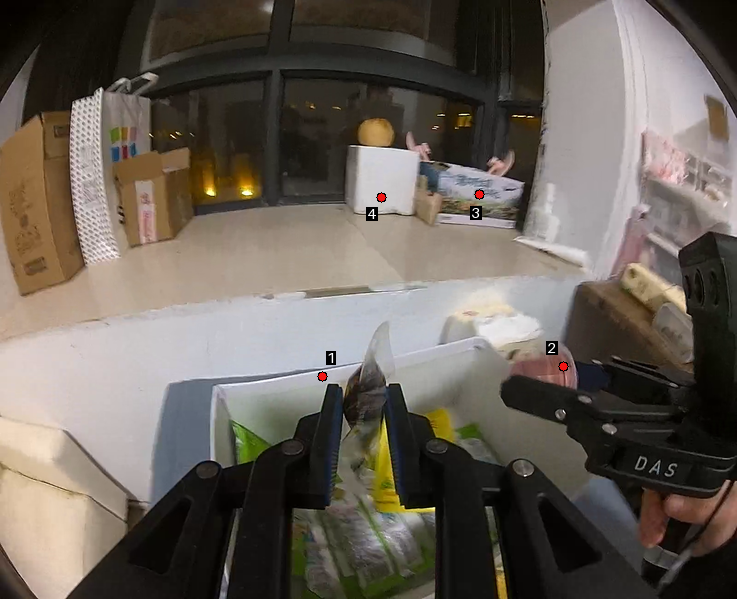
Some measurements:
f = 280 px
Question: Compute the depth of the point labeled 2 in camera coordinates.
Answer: approx. 14 cm

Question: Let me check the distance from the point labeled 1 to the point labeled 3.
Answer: approx. 66 cm

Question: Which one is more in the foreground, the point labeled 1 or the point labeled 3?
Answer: the point labeled 1

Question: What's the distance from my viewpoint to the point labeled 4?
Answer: approx. 68 cm

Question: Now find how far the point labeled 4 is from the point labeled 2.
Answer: approx. 64 cm

